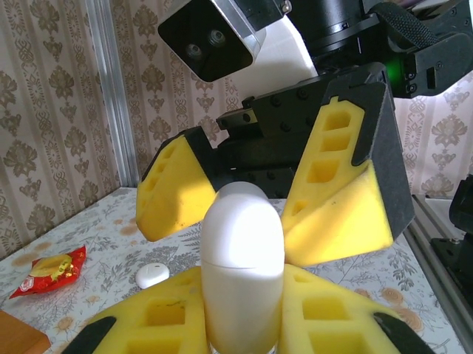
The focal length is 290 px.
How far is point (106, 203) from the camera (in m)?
0.72
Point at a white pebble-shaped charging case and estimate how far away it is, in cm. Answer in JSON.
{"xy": [244, 265], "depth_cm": 6.3}
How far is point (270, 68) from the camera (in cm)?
15.6
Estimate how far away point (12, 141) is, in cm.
53.8
